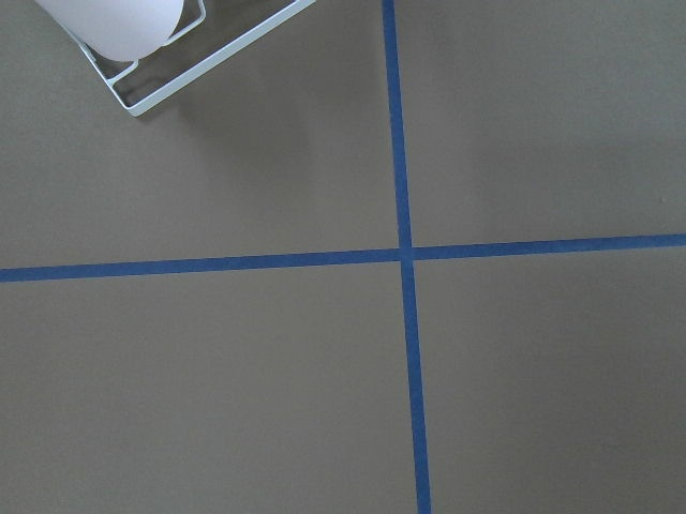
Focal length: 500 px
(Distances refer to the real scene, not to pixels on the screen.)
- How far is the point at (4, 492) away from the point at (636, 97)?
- 56.7 centimeters
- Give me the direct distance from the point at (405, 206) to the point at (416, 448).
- 18.1 centimeters
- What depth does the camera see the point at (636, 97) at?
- 39.8 centimeters
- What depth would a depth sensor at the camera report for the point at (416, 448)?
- 36.7 centimeters
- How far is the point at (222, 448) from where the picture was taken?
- 36.4 centimeters
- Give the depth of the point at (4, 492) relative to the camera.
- 35.8 centimeters
